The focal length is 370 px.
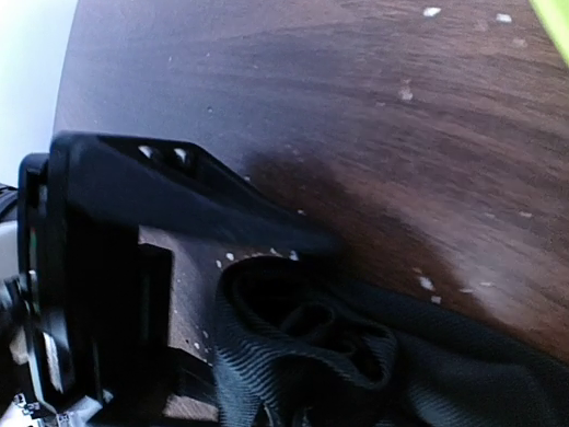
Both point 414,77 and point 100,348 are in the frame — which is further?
point 100,348

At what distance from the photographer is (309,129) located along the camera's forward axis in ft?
0.407

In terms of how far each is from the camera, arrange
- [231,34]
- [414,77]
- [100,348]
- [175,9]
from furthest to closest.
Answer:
1. [175,9]
2. [231,34]
3. [100,348]
4. [414,77]

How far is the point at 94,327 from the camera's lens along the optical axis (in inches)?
4.68

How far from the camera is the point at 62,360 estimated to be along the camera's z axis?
11.5 centimetres

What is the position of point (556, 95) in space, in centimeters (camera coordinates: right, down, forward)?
(6.3, -2.7, 6.7)

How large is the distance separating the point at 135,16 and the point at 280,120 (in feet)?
0.705

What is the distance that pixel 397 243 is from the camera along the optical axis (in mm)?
100

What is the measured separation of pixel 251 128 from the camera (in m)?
0.147

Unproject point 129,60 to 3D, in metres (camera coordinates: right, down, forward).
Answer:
(-0.122, -0.120, 0.258)

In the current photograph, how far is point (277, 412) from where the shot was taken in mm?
79

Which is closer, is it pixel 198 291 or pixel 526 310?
pixel 526 310

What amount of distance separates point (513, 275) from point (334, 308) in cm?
5.1

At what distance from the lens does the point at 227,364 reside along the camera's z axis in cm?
8.9

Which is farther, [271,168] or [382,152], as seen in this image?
[271,168]

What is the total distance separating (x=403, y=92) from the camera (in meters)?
0.097

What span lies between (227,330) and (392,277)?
0.048 m

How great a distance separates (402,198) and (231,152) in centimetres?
8.3

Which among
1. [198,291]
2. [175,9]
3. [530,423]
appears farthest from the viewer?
[175,9]

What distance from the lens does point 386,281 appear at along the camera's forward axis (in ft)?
0.338

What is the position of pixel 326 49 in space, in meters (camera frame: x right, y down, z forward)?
(0.014, -0.055, 0.117)

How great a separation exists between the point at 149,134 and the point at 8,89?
0.546 metres

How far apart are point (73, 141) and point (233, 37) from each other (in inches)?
3.72
